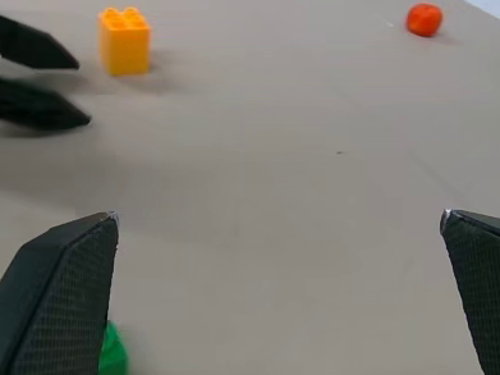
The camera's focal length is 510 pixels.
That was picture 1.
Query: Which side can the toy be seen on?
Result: Left.
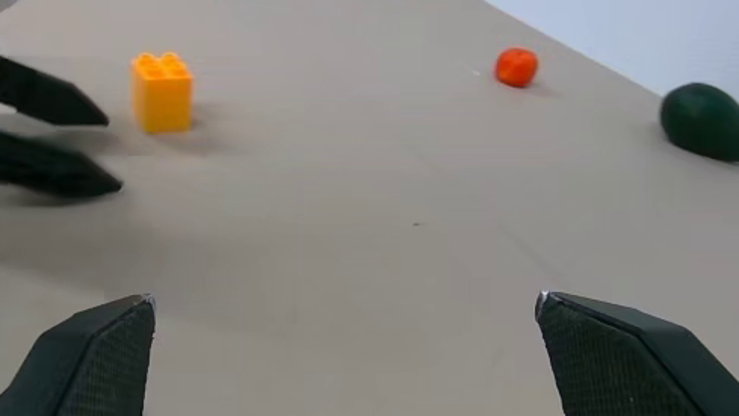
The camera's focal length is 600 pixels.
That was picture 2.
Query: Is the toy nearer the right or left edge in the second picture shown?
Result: Left.
